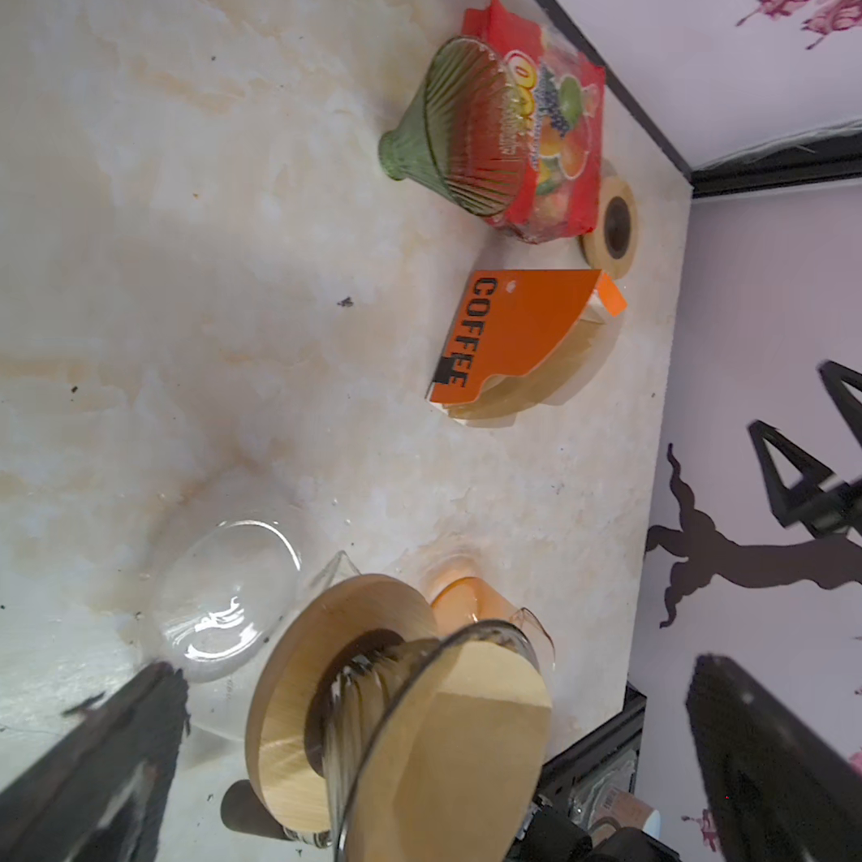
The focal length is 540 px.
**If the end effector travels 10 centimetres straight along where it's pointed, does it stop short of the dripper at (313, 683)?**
no

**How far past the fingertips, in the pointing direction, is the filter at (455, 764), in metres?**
0.079 metres in the pointing direction.

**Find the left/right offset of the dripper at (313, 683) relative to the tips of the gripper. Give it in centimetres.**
4.7 centimetres left to line up with the dripper at (313, 683).

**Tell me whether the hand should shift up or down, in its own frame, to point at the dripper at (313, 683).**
In the gripper's own frame, the vertical direction toward the dripper at (313, 683) is down.

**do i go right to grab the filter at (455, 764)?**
yes

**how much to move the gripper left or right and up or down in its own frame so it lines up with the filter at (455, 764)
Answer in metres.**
Aligning the claw with the filter at (455, 764) in the end effector's frame takes 0.011 metres right and 0.153 metres down.

